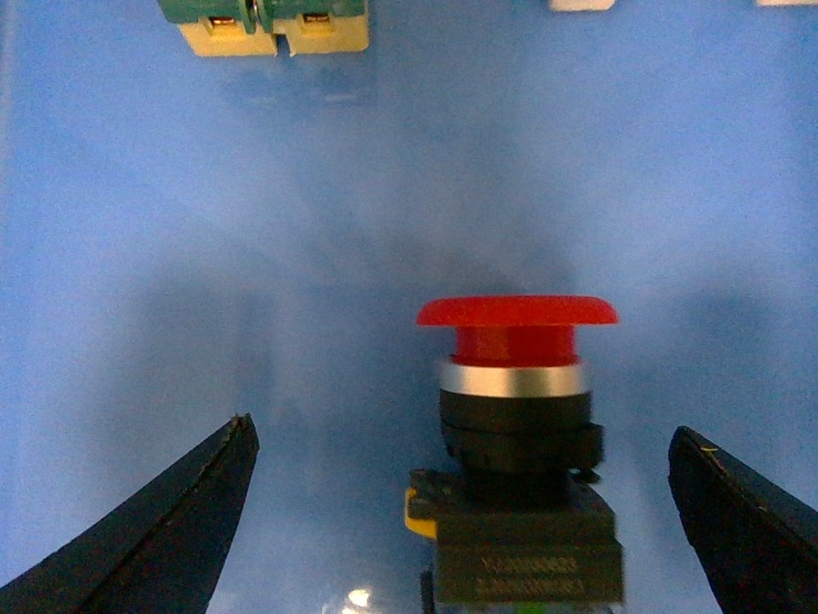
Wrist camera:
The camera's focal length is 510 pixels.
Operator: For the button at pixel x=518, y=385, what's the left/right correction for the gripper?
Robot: Looks like 0.4 in right.
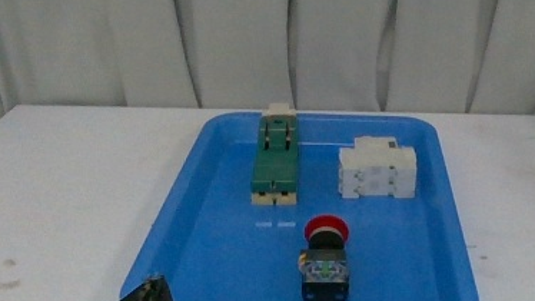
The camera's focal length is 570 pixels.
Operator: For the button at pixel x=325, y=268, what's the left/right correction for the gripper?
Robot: Looks like 0.8 in left.
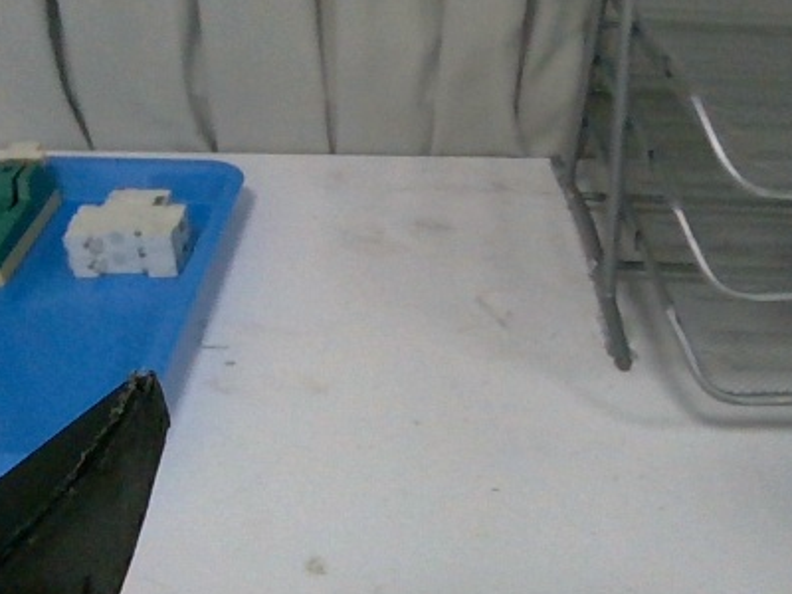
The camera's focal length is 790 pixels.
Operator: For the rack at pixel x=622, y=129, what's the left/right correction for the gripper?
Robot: Looks like 5.3 in right.
